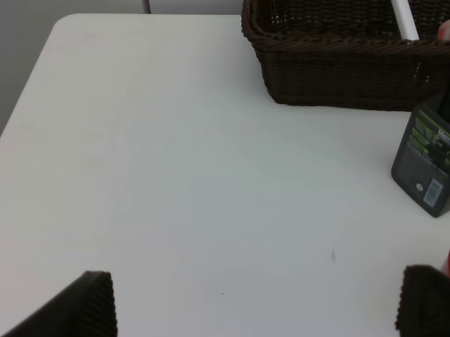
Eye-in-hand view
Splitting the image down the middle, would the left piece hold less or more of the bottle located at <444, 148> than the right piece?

Less.

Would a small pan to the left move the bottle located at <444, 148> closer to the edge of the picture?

Yes.

